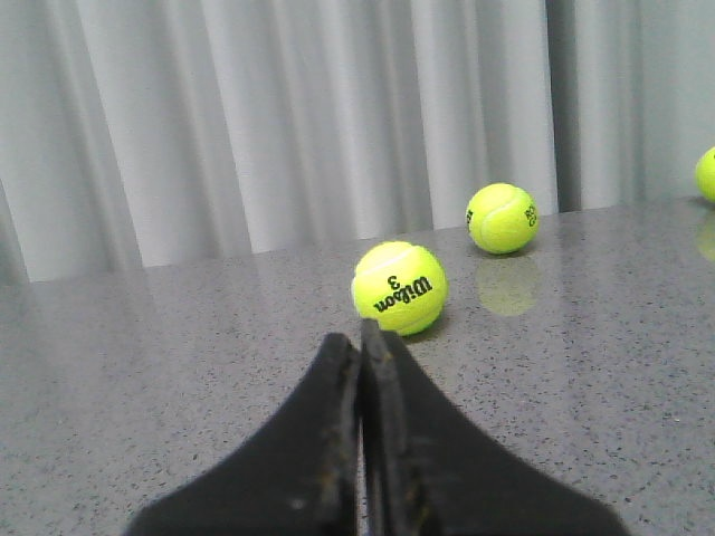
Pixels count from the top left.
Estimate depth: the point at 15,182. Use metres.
0.662

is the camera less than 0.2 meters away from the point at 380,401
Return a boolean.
true

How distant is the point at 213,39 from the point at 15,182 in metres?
0.298

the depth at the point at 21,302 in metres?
0.643

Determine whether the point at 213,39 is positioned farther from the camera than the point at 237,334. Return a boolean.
true

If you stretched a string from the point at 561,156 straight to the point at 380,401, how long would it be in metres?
0.630

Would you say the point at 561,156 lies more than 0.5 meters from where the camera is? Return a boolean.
true

